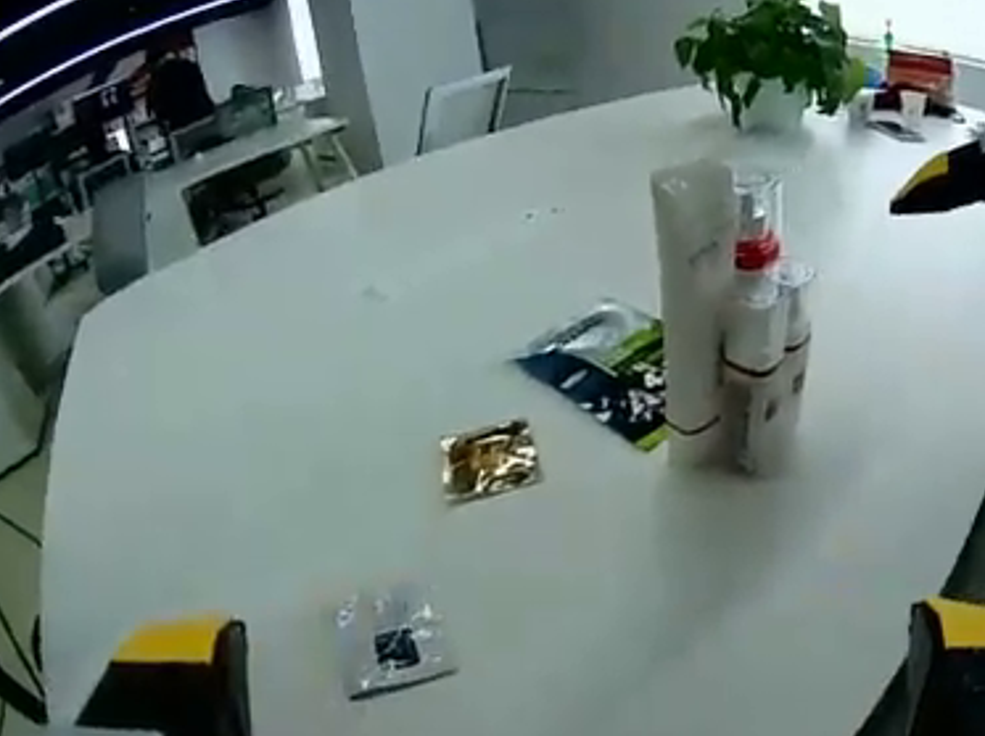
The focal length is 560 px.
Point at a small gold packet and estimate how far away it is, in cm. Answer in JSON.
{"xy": [495, 460], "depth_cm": 36.5}
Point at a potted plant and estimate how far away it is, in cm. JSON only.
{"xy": [777, 56], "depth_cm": 88.4}
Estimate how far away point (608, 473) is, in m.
0.346
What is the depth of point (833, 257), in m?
0.553
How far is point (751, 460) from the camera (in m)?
0.317
